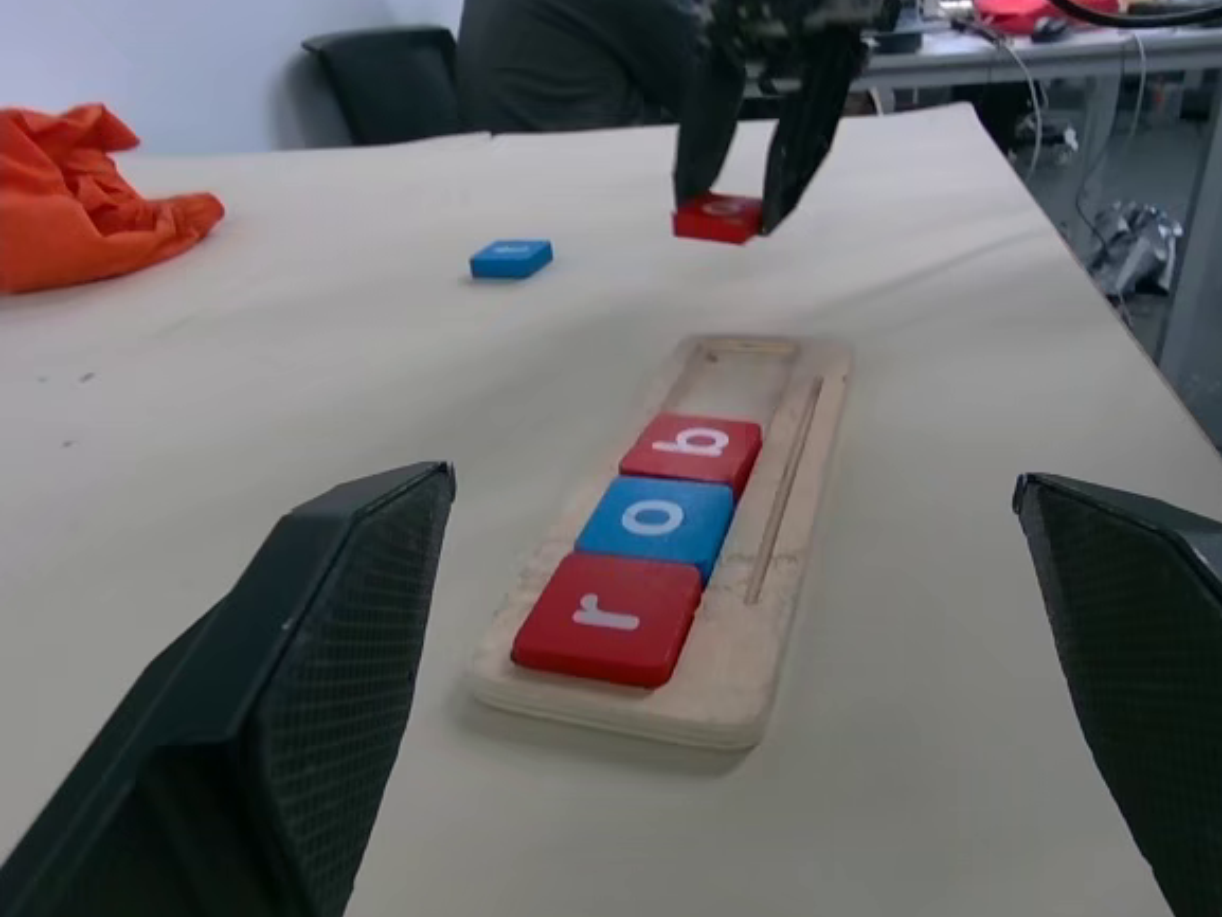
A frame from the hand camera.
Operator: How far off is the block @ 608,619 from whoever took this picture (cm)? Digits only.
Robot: 16.4
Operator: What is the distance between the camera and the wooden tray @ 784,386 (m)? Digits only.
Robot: 0.262
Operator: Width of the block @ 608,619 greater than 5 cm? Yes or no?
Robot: no
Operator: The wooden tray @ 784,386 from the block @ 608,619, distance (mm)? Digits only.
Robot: 120
